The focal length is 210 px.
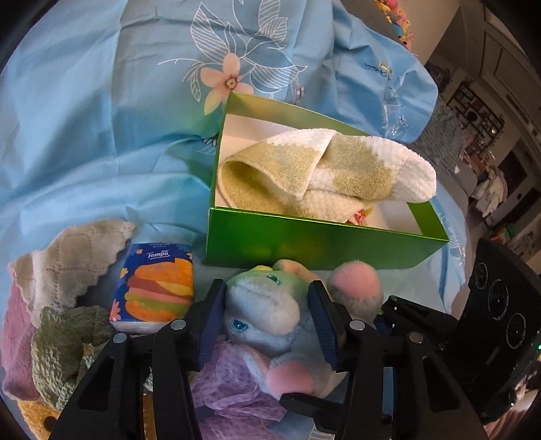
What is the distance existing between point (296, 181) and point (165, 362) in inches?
7.04

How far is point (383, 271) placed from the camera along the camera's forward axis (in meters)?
0.222

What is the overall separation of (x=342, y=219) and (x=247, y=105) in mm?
189

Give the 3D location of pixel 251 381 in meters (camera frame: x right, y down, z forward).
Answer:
(-0.009, 0.083, 0.093)

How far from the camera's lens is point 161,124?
196 millimetres

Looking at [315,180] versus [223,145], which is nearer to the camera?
[315,180]

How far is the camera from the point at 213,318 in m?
0.089

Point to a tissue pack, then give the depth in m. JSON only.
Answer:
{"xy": [156, 288], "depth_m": 0.108}

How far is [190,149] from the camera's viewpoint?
239 mm

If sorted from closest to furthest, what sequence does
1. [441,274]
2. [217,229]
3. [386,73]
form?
[217,229]
[441,274]
[386,73]

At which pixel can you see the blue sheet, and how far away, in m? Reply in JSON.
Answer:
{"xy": [101, 142], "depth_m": 0.164}

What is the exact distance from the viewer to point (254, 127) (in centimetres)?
26.6

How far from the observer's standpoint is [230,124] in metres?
0.256

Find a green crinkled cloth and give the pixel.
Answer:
(64, 345)

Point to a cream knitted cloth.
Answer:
(64, 264)

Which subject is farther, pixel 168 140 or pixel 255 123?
pixel 255 123

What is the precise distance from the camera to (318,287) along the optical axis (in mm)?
107

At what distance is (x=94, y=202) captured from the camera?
156 mm

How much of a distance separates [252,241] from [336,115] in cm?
42.8

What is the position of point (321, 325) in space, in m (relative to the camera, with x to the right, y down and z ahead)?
(0.025, 0.045, 0.089)

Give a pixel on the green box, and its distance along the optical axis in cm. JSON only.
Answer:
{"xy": [304, 244], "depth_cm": 14.8}
